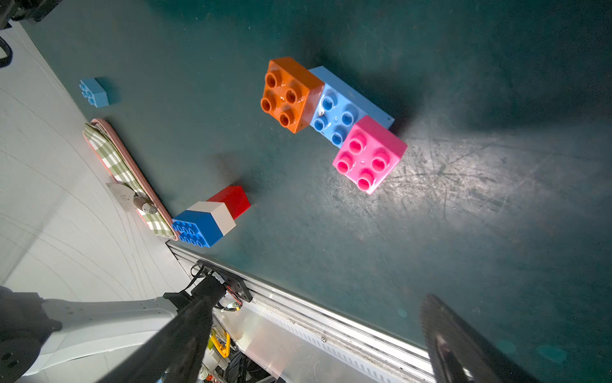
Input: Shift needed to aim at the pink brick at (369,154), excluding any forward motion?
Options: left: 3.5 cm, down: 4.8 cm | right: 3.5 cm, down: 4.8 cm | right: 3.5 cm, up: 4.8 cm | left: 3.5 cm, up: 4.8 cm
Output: right: 3.5 cm, up: 4.8 cm
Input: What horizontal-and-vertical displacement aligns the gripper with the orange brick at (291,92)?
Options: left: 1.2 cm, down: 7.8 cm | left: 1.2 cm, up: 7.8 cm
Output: left: 1.2 cm, up: 7.8 cm
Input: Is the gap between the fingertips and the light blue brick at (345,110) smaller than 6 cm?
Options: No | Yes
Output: No
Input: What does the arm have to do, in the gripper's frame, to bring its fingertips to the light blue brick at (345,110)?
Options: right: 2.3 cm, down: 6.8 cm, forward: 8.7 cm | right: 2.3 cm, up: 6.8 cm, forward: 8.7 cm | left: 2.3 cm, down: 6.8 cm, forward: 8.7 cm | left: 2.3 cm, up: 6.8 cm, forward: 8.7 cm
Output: right: 2.3 cm, up: 6.8 cm, forward: 8.7 cm
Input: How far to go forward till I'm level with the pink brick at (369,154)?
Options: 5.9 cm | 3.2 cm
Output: 5.9 cm
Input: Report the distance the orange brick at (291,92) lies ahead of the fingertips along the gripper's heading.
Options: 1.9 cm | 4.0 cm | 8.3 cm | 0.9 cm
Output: 8.3 cm
